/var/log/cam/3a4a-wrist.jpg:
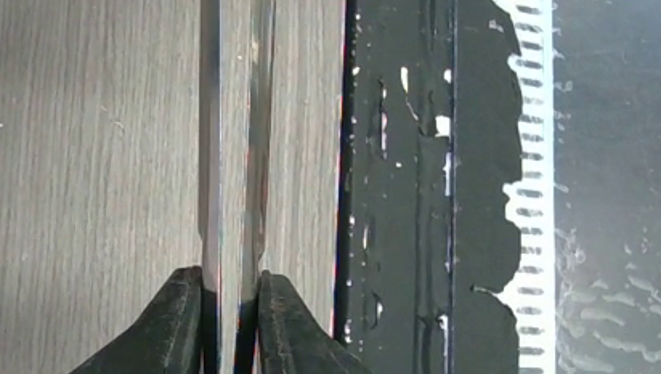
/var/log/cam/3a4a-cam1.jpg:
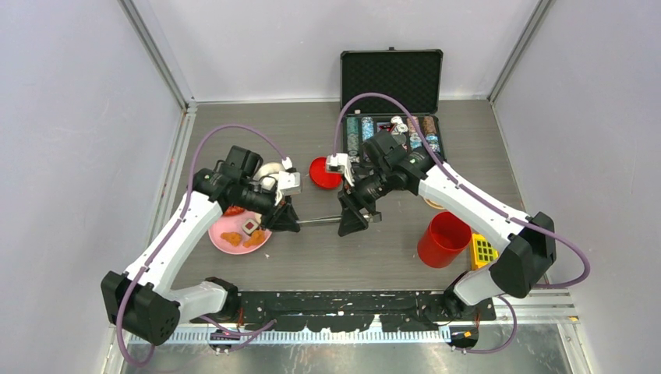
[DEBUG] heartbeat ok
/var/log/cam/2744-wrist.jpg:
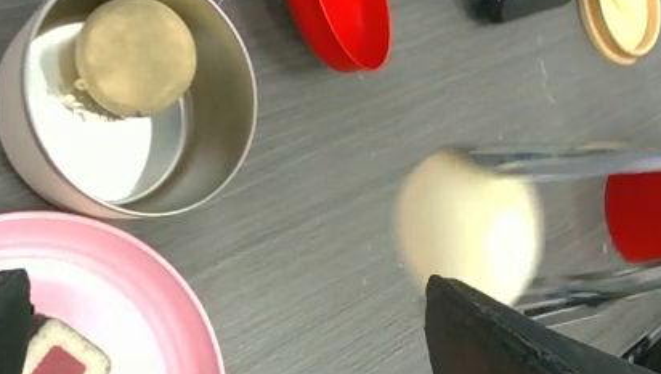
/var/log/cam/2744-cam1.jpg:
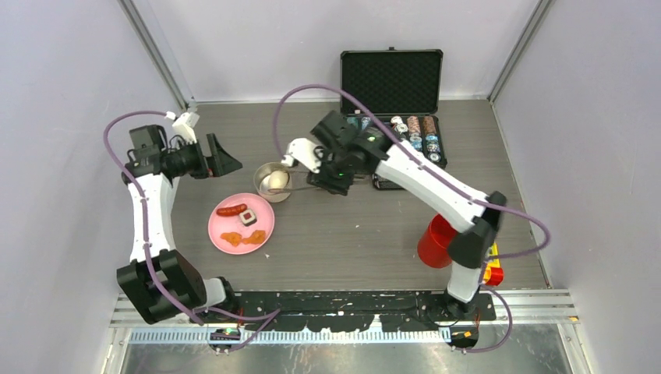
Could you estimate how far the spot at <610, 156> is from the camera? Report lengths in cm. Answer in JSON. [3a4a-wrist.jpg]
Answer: {"value_cm": 43.9}
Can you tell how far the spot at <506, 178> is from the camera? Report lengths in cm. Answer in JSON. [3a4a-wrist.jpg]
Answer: {"value_cm": 40.7}
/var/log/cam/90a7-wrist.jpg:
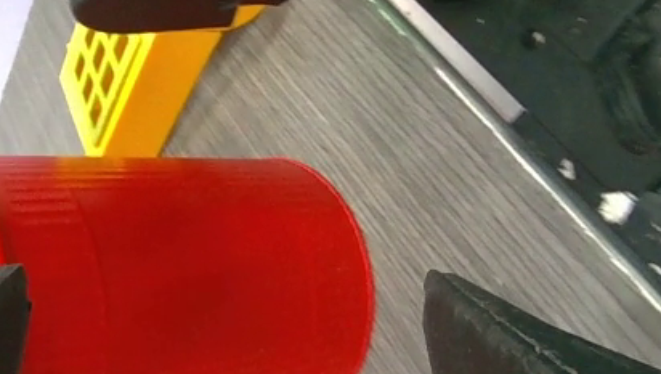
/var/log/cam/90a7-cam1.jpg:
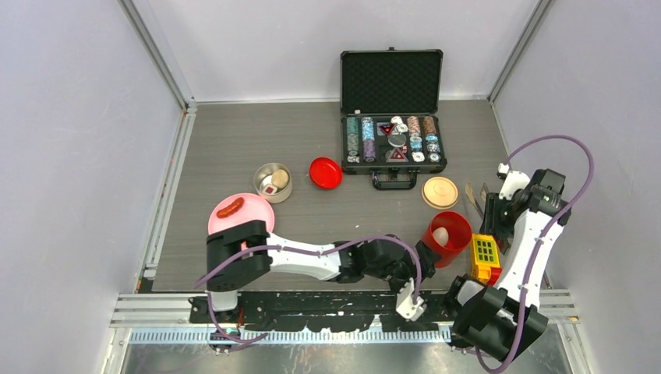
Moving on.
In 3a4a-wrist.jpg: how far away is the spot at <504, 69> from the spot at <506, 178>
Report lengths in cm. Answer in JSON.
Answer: {"value_cm": 6.4}
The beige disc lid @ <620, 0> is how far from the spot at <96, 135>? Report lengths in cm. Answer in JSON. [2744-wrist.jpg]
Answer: {"value_cm": 52.1}
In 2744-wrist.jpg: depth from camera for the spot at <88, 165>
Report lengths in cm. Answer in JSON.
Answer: {"value_cm": 34.5}
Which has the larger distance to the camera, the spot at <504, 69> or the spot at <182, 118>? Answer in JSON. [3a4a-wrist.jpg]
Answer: {"value": "spot at <504, 69>"}
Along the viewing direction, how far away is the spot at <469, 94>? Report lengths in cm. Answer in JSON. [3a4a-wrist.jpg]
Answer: {"value_cm": 40.7}
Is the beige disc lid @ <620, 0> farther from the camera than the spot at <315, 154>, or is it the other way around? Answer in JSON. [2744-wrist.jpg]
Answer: {"value": "beige disc lid @ <620, 0>"}
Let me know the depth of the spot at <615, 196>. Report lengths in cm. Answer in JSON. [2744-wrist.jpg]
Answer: {"value_cm": 65.1}
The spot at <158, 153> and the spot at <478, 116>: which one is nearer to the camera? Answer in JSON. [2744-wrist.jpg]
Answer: {"value": "spot at <158, 153>"}
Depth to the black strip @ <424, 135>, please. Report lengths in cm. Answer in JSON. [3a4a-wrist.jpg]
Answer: {"value_cm": 39.5}
